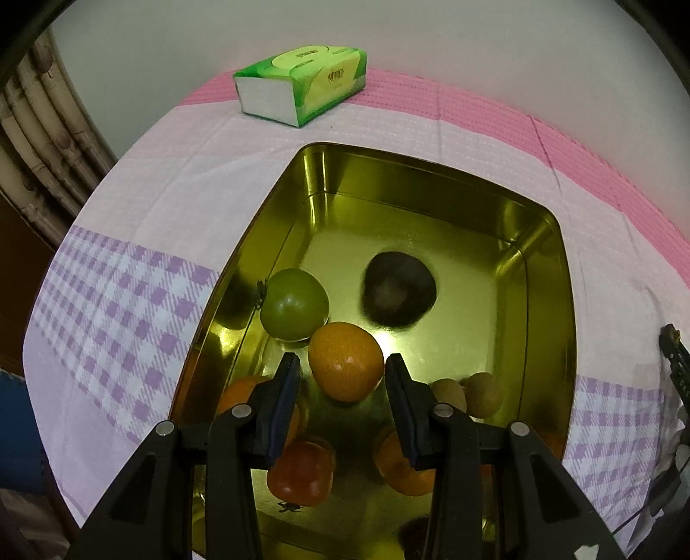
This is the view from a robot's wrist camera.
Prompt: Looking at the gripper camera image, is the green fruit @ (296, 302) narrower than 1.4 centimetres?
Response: nope

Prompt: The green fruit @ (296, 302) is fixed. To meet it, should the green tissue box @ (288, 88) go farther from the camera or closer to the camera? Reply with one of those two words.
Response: closer

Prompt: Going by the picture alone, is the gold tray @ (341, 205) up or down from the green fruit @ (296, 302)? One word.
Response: up

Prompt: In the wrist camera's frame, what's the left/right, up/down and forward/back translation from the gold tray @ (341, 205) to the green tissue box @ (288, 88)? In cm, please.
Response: left 5.1 centimetres / up 13.2 centimetres / forward 0.8 centimetres

